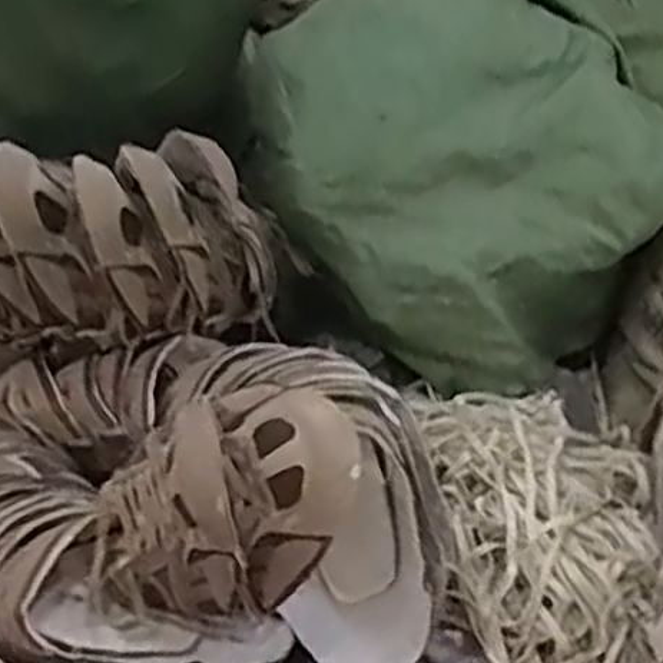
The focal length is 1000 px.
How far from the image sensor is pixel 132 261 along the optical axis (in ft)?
3.054

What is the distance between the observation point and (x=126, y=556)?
2.572 ft

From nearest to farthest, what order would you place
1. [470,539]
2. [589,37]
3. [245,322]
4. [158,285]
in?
1. [470,539]
2. [158,285]
3. [245,322]
4. [589,37]

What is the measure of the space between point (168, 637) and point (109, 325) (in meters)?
0.333

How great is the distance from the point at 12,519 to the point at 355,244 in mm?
447

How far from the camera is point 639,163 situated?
1135mm

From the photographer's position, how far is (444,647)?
0.836 meters

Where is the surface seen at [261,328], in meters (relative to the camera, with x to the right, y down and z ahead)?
(-0.076, -0.002, 1.093)

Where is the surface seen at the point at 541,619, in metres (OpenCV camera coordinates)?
(0.177, 0.242, 0.818)

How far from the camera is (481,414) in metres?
0.994

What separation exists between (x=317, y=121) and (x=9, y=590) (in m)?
0.578

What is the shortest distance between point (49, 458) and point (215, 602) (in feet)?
0.738

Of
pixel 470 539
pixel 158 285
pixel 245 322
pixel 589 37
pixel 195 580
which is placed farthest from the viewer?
pixel 589 37

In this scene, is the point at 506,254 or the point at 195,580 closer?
the point at 195,580

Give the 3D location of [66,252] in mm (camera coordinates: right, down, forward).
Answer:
(-249, -73, 967)

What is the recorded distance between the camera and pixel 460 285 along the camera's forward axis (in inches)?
40.11

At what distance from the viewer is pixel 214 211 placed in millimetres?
1029

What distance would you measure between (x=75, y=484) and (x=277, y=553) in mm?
224

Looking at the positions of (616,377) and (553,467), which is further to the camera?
(616,377)

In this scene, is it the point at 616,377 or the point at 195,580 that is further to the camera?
the point at 616,377

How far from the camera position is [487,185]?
3.515 ft

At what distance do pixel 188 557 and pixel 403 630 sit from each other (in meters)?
0.178

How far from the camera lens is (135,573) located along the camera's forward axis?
77.6cm
